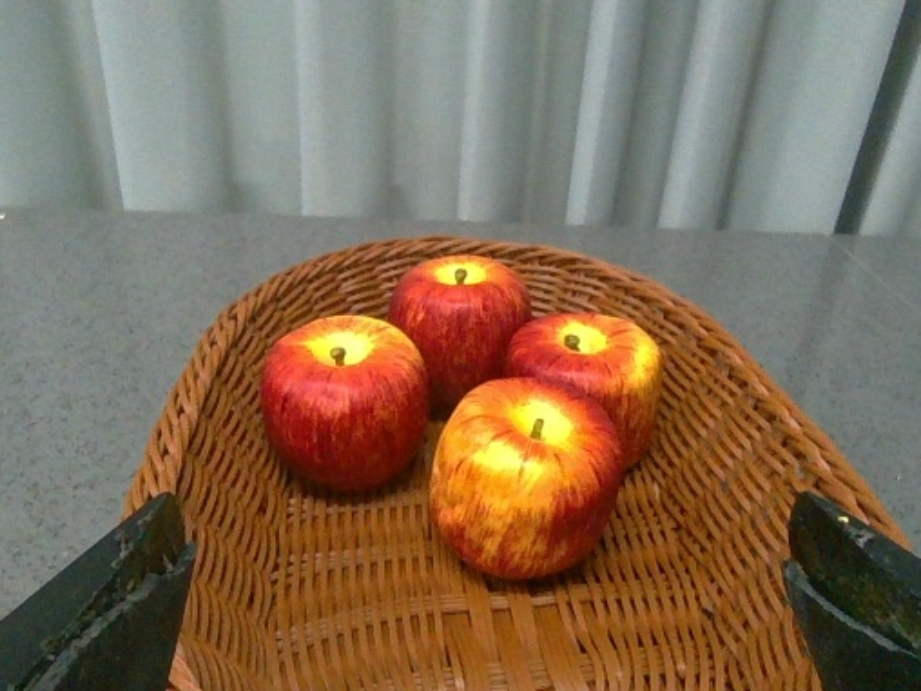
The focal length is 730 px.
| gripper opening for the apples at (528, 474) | 66 millimetres |
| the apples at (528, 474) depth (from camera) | 242 millimetres |
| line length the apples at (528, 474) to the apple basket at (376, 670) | 82 millimetres |
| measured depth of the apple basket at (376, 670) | 238 millimetres |
